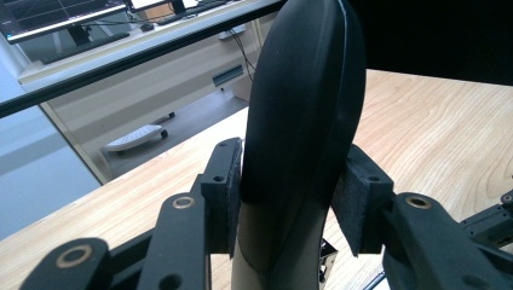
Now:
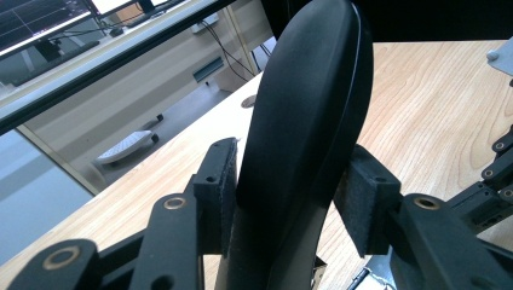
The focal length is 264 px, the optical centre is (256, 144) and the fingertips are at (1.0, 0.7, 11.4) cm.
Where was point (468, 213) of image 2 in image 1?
[485, 231]
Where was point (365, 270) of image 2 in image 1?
[382, 274]
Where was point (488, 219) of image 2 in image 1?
[503, 237]
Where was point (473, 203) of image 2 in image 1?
[491, 222]
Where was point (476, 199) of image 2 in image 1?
[494, 219]
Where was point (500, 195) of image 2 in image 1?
out of view
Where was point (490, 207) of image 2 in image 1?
[508, 226]
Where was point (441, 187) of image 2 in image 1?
[457, 210]
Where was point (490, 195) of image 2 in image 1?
[508, 216]
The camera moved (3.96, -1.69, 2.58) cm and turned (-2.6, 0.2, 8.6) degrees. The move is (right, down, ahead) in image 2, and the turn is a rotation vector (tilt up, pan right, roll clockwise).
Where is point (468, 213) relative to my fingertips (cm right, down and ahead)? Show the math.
Match in image 1: (485, 231)
Lens distortion: small
Without the rotation = (485, 231) rotated by (2.6, -0.2, -8.6) degrees = (490, 183)
Shift in y = 183 - 213 = -30 px
Pixels from centre = 183 - 144 = 39 px
Depth = (focal length × move down - pixels from centre × move ahead) / shift = (264 × (-1.69) - 39 × 2.58) / (-30) = (-446.16 - 100.62) / (-30) = -546.78 / (-30) = 18.2 cm
Right of the camera ≈ 14.8 cm
Down from the camera ≈ 4.8 cm
Offset = (right, down, depth) - fingertips = (14.8, 4.8, 18.2) - (1.0, 0.7, 11.4) = (13.8, 4.1, 6.8) cm
Between the fingers? no
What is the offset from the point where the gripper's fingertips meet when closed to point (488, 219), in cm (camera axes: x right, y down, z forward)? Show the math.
Match in image 1: (503, 237)
Lens distortion: small
Without the rotation = (503, 237) rotated by (2.6, -0.2, -8.6) degrees = (509, 186)
Shift in y = 186 - 219 = -33 px
Pixels from centre = 186 - 144 = 42 px
Depth = (focal length × move down - pixels from centre × move ahead) / shift = (264 × (-1.69) - 42 × 2.58) / (-33) = (-446.16 - 108.36) / (-33) = -554.52 / (-33) = 16.8 cm
Right of the camera = (x - centre x) × depth / focal length = (488 - 256) × 16.8 / 264 = 14.8 cm
Down from the camera = (y - centre y) × depth / focal length = (219 - 144) × 16.8 / 264 = 4.8 cm
Offset = (right, down, depth) - fingertips = (14.8, 4.8, 16.8) - (1.0, 0.7, 11.4) = (13.8, 4.1, 5.4) cm
Between the fingers? no
